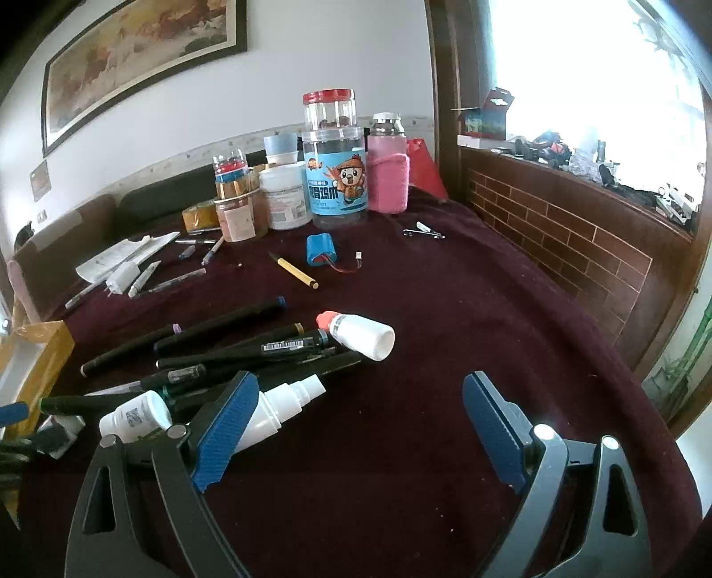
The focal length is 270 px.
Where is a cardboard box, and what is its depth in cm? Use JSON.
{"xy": [485, 121], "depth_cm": 91.1}
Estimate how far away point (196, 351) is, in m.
0.222
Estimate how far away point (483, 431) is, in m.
0.087
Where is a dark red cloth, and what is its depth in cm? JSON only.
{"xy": [379, 480], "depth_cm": 13.1}
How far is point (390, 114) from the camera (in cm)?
38.3
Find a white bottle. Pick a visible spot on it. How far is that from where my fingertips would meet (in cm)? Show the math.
Where the fingertips would meet: pixel (360, 376), depth ≈ 12.9 cm
White bottle: pixel (359, 334), depth ≈ 20.0 cm
Ahead = object depth − fingertip depth = 20.0 − 12.9 = 7.1 cm
Right of the fingertips ≈ 0.0 cm
Down from the fingertips ≈ -1.2 cm
Total distance = √(ahead² + right² + down²) = √(7.1² + 0.0² + (-1.2)²) = 7.2 cm
